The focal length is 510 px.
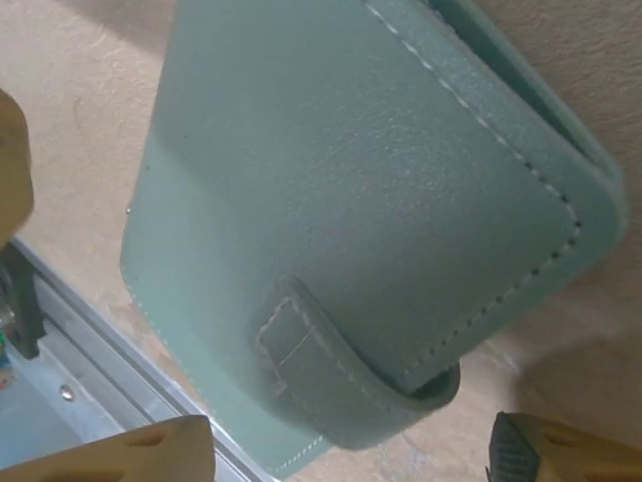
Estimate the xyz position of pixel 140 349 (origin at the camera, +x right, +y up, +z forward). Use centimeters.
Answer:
(-7.0, -4.2, 20.0)

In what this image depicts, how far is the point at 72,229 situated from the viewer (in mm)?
196

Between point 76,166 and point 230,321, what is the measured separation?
0.104 meters

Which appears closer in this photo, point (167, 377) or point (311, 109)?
point (311, 109)

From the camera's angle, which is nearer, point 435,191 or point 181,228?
point 435,191

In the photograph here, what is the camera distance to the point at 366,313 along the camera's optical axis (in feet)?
0.243

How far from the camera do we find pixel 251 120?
0.077m

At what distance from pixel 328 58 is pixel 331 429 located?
6.0cm

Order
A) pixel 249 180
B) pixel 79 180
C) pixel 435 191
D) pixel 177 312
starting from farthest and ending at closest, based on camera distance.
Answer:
pixel 79 180 → pixel 177 312 → pixel 249 180 → pixel 435 191

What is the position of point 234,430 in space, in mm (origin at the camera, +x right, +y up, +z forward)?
(-20, -44, 118)

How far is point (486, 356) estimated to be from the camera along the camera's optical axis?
0.304ft

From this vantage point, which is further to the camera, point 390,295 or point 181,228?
point 181,228

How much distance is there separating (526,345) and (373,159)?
46 mm

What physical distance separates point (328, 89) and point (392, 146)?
0.011m

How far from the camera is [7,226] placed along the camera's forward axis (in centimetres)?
8.9

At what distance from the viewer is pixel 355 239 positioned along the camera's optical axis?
0.071 m

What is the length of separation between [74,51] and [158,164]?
70 mm

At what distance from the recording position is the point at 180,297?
0.371 feet

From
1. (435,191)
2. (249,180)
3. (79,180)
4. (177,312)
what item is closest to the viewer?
(435,191)

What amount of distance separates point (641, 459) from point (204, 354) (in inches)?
3.35

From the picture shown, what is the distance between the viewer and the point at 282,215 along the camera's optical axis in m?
0.079

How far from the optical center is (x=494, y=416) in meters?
0.097

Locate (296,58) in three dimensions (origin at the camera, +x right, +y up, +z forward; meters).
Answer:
(-0.003, 0.024, 0.067)
